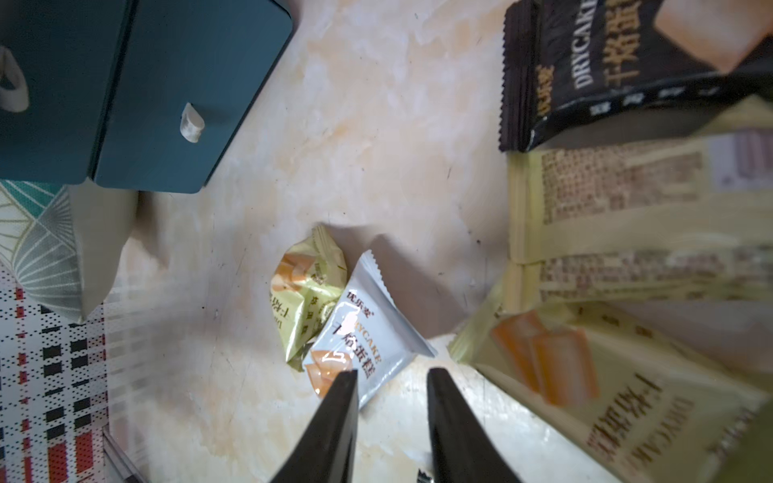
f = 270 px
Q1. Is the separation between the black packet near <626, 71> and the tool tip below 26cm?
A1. Yes

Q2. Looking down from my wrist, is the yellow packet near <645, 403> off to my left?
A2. No

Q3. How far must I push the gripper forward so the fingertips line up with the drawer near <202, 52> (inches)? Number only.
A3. 5.4

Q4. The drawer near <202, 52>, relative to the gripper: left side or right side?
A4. left

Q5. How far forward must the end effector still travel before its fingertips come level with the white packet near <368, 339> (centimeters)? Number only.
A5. 3.1

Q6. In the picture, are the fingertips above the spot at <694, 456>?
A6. Yes

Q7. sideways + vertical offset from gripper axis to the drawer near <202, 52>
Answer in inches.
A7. 4.7 left, then 4.3 up

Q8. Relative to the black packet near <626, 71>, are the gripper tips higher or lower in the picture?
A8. Lower

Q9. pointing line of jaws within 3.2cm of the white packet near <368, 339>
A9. Yes

